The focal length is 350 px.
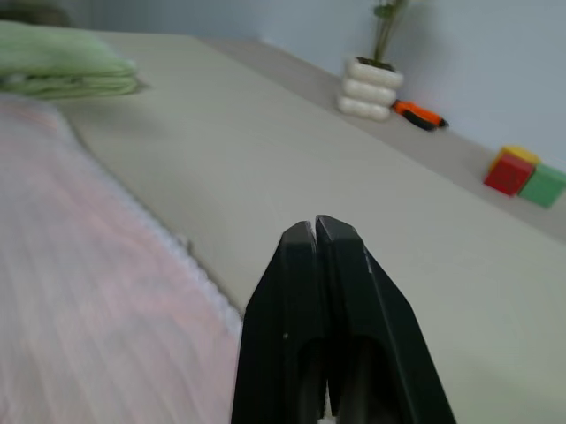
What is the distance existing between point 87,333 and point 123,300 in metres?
0.024

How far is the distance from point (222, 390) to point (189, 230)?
12.6cm

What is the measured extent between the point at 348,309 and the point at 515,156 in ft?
1.693

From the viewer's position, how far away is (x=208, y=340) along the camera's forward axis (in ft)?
0.609

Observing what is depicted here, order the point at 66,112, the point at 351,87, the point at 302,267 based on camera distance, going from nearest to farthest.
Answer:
1. the point at 302,267
2. the point at 66,112
3. the point at 351,87

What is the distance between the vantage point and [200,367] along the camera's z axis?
0.172 meters

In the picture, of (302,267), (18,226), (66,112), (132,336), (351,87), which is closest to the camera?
(302,267)

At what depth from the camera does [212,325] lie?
19.6 cm

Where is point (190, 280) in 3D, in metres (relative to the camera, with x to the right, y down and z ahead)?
(-0.057, 0.045, 0.219)

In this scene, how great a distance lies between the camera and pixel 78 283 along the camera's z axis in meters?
0.199

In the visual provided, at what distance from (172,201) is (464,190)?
1.158 feet

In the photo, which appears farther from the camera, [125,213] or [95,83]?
[95,83]

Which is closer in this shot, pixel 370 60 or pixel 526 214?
pixel 526 214

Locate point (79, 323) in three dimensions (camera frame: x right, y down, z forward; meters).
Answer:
(-0.105, 0.060, 0.179)

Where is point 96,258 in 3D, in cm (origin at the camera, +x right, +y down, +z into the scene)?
(-11.5, 3.0, 21.5)

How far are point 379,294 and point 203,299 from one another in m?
0.166

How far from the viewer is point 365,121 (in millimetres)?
578

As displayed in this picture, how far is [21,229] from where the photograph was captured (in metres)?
0.224

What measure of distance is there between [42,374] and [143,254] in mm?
85

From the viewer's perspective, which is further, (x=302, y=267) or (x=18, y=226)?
(x=18, y=226)

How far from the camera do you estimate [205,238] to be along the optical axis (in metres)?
0.260

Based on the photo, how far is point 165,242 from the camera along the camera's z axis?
23.3 centimetres

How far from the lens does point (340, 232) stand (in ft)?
0.266
